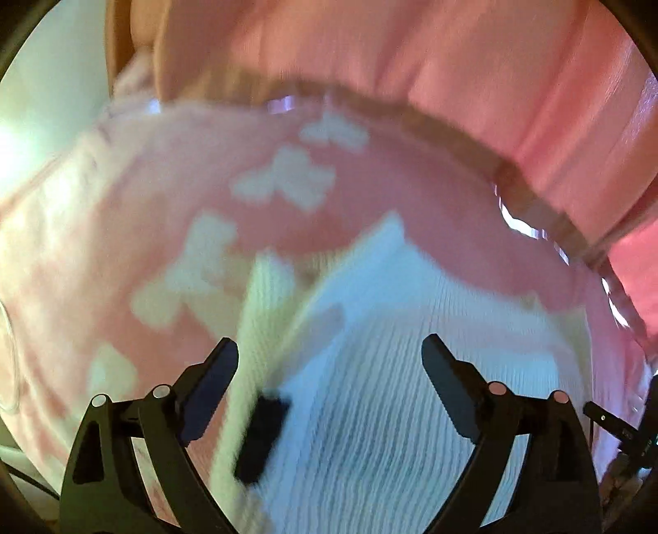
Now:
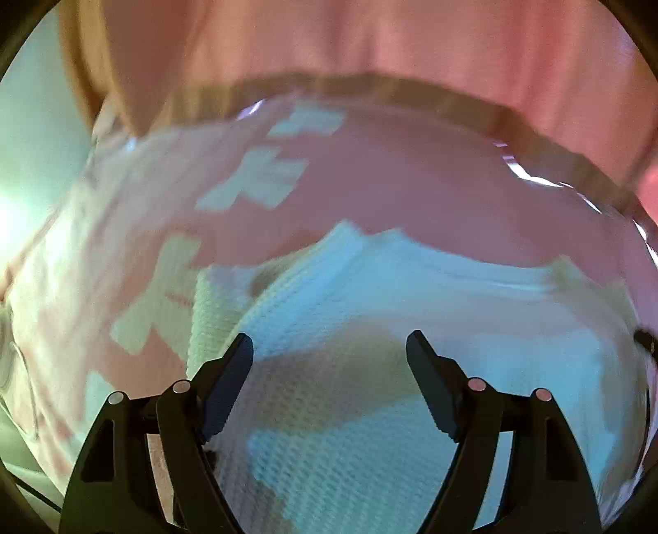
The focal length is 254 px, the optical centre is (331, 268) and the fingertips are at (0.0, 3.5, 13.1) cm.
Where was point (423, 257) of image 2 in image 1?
[431, 274]
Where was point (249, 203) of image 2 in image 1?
[285, 201]
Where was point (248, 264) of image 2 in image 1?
[295, 256]
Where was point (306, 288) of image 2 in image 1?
[346, 284]
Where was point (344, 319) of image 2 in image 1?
[369, 317]
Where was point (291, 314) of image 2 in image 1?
[330, 307]
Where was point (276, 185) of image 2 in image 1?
[309, 189]
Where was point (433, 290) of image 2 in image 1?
[438, 300]
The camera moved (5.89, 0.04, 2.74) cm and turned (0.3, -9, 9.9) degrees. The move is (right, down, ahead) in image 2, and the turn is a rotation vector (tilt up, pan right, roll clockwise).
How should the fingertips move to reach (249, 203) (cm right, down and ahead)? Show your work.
In image 1: (285, 201)
Lens distortion: small
Without the rotation = (285, 201) rotated by (-0.3, 9, -9.9) degrees = (315, 209)
Parallax in x = 315 - 249 = 66 px
Pixels from centre = 315 - 331 = -16 px
Depth = (focal length * move right - pixels from centre * move ahead) / parallax = (254 * 5.89 - (-16) * 2.74) / 66 = (1496.06 - (-43.84)) / 66 = 1539.9 / 66 = 23.3 cm
Right of the camera: about -7.9 cm
Down from the camera: about -6.3 cm
From the fingertips = (right, down, depth) - fingertips = (-7.9, -6.3, 23.3) - (0.0, 3.5, 13.1) = (-7.9, -9.8, 10.2) cm
Between the fingers? no
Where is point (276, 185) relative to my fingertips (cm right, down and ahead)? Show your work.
In image 1: (309, 189)
Lens distortion: small
Without the rotation = (309, 189) rotated by (-0.3, 9, -9.9) degrees = (336, 192)
Parallax in x = 336 - 276 = 60 px
Pixels from centre = 336 - 331 = 5 px
Depth = (focal length * move right - pixels from centre * move ahead) / parallax = (254 * 5.89 - 5 * 2.74) / 60 = (1496.06 - 13.7) / 60 = 1482.36 / 60 = 24.7 cm
Right of the camera: about -5.6 cm
Down from the camera: about -8.5 cm
From the fingertips = (right, down, depth) - fingertips = (-5.6, -8.5, 24.7) - (0.0, 3.5, 13.1) = (-5.6, -12.0, 11.6) cm
Between the fingers? no
